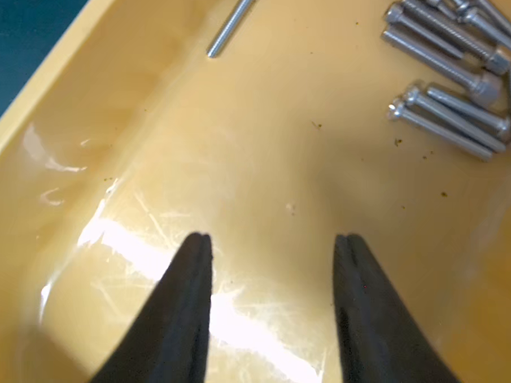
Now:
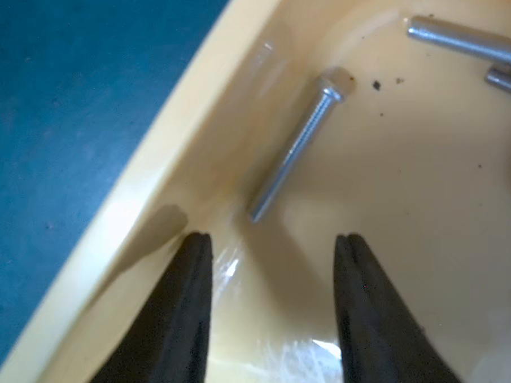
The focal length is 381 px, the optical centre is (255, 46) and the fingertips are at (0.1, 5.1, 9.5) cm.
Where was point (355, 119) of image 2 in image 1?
out of view
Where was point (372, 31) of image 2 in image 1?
out of view
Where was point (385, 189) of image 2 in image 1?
[298, 38]
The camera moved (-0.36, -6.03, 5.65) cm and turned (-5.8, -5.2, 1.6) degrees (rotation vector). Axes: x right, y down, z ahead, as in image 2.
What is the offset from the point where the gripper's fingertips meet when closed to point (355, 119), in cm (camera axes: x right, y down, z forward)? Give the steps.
In image 1: out of view, so can't triangulate
Estimated depth ≈ 11.3 cm
Right of the camera ≈ 3.0 cm
Down from the camera ≈ 2.0 cm
From the fingertips = (right, down, depth) - fingertips = (3.0, 2.0, 11.3) - (0.1, 5.1, 9.5) = (2.9, -3.1, 1.8) cm
Between the fingers? no
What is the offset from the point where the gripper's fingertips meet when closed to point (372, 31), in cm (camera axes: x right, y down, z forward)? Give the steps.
In image 1: out of view, so can't triangulate
Estimated depth ≈ 11.4 cm
Right of the camera = (x - centre x) × depth / focal length = (372 - 255) × 11.4 / 381 = 3.5 cm
Down from the camera = (y - centre y) × depth / focal length = (31 - 46) × 11.4 / 381 = -0.4 cm
From the fingertips = (right, down, depth) - fingertips = (3.5, -0.4, 11.4) - (0.1, 5.1, 9.5) = (3.4, -5.5, 1.9) cm
Between the fingers? no
